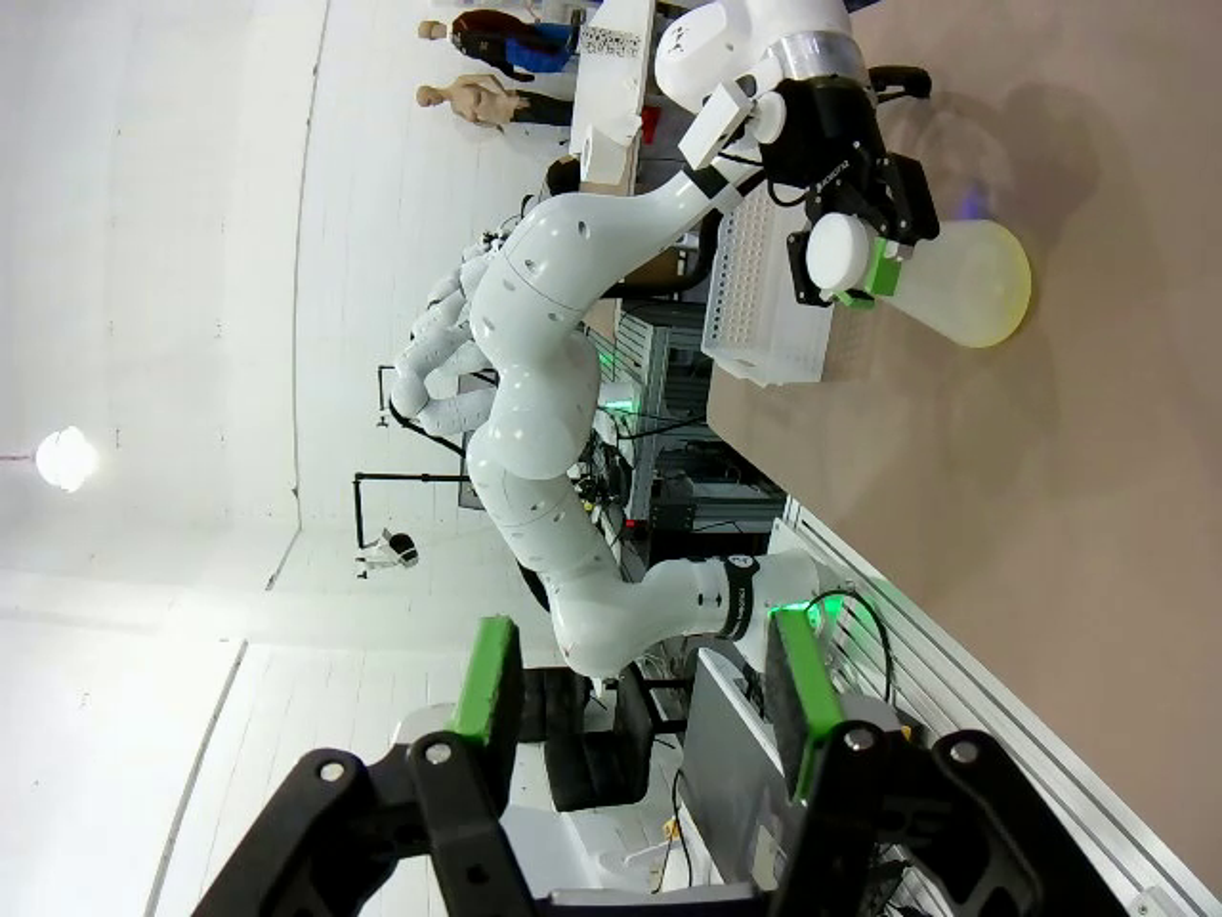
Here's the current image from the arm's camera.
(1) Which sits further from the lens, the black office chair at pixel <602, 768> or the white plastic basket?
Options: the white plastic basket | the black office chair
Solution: the black office chair
